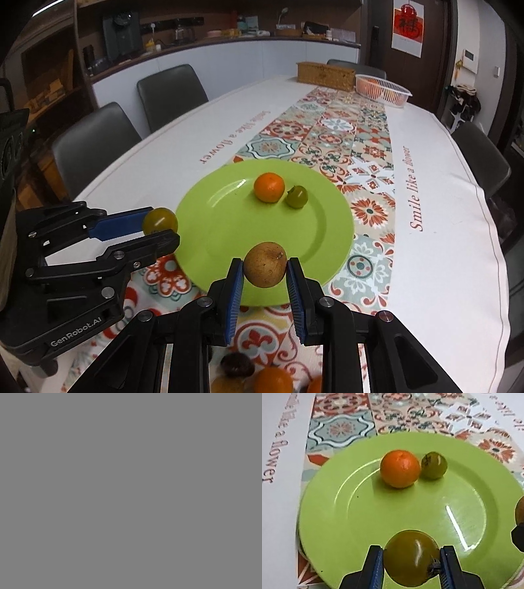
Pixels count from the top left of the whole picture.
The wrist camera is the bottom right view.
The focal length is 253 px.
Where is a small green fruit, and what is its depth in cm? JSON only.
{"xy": [433, 465], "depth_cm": 26.0}
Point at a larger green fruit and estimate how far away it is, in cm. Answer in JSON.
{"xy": [412, 558], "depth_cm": 10.8}
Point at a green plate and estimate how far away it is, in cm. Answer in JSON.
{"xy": [348, 522], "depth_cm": 22.6}
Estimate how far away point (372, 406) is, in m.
0.401
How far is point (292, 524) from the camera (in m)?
0.230
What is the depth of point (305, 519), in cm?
20.9
